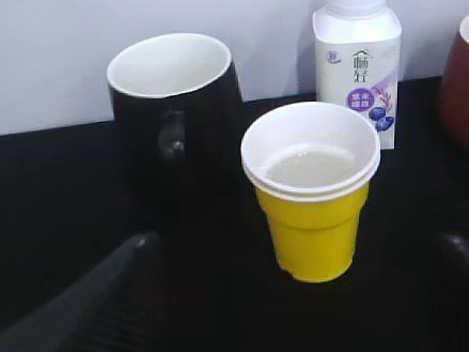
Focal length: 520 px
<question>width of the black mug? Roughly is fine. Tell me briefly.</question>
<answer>Probably around 8 centimetres.</answer>
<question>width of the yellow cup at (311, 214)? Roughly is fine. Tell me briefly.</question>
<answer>Probably around 5 centimetres.</answer>
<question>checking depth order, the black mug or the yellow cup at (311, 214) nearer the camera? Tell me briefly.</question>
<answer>The nearer one is the yellow cup.</answer>
